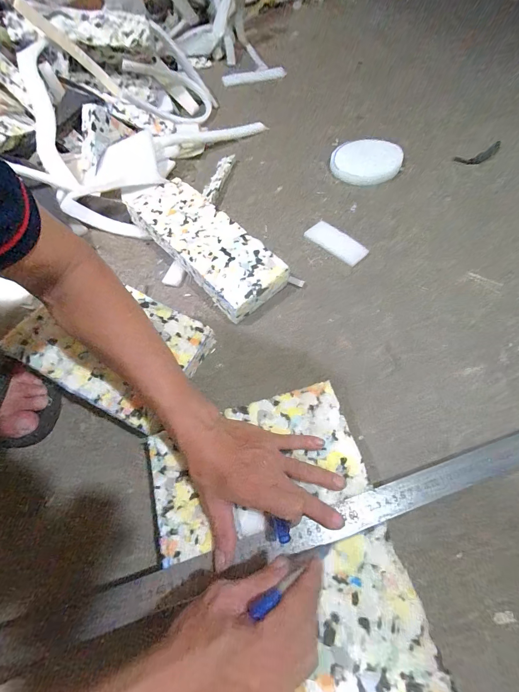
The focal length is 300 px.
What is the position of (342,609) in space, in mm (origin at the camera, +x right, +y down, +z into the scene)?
(76, 241, 274)

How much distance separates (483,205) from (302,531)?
0.73m

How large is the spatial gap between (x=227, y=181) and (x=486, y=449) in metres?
0.64

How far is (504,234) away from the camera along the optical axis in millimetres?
588

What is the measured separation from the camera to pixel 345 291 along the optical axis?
0.51m

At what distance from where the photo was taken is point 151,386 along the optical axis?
297 mm

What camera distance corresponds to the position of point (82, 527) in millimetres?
344

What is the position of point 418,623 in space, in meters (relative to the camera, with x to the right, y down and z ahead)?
(0.143, 0.250, 0.270)

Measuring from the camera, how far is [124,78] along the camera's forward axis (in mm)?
708

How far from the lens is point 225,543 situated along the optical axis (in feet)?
0.93

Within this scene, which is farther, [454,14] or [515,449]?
[454,14]

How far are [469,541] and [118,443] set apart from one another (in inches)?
16.99

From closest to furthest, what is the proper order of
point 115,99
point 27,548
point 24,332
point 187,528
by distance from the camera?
1. point 187,528
2. point 27,548
3. point 24,332
4. point 115,99

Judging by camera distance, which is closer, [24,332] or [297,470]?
[297,470]

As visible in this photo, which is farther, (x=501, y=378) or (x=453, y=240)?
(x=453, y=240)

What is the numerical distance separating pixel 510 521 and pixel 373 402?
19.4 cm

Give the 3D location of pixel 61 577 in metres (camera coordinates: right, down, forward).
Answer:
(-0.210, 0.246, 0.317)

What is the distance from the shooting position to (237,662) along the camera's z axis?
184 mm

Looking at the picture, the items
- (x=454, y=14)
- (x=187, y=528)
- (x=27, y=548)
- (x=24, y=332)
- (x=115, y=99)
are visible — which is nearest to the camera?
(x=187, y=528)

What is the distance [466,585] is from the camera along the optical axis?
0.32 m

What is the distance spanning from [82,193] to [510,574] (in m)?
0.83

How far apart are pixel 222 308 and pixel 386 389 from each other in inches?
10.72

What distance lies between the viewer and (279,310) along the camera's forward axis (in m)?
0.48
